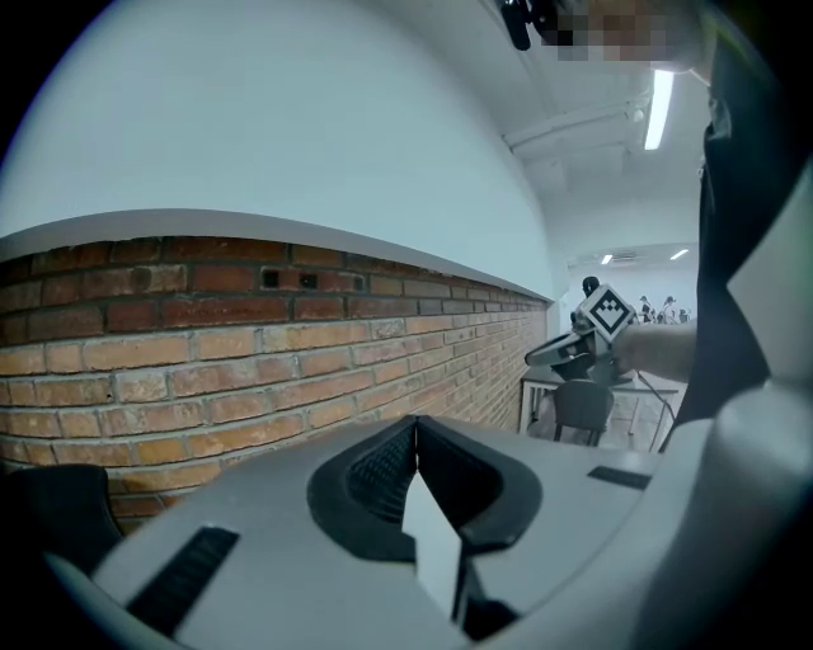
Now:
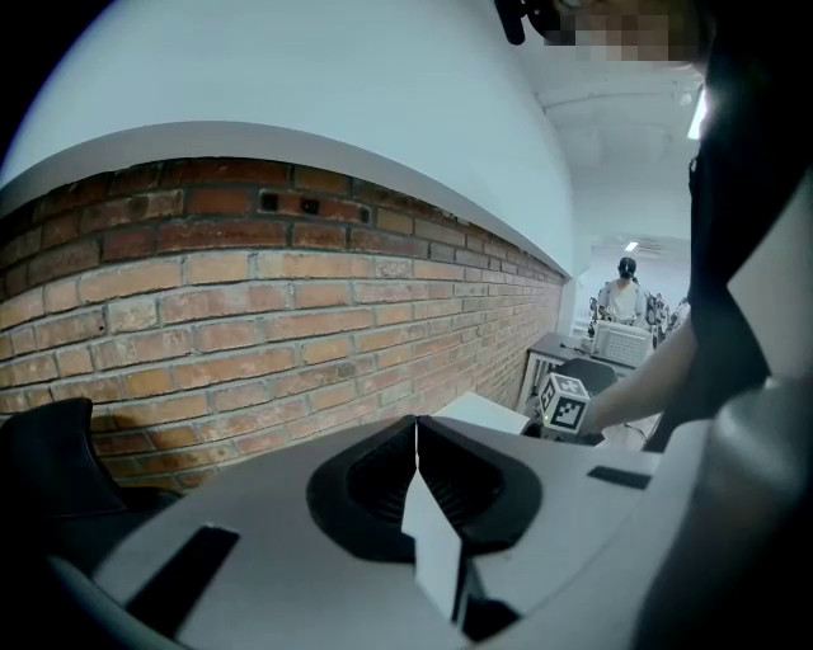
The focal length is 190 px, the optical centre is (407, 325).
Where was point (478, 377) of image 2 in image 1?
[476, 415]
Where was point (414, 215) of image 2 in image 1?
[403, 277]
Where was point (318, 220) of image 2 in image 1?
[317, 293]
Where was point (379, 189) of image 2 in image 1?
[370, 259]
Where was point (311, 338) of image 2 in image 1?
[317, 403]
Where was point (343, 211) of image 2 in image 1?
[339, 282]
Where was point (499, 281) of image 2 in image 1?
[485, 321]
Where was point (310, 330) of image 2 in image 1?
[316, 396]
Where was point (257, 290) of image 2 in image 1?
[264, 363]
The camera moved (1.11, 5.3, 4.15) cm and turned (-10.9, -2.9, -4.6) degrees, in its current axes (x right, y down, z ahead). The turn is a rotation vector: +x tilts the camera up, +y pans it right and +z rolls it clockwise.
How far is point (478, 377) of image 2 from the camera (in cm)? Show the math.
Same point in image 1: (476, 415)
Lens distortion: too large to triangulate
Depth by eye ~ 88.5 cm
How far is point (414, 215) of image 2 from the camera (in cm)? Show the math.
Same point in image 1: (403, 277)
Lens distortion: too large to triangulate
Depth by eye ~ 47.3 cm
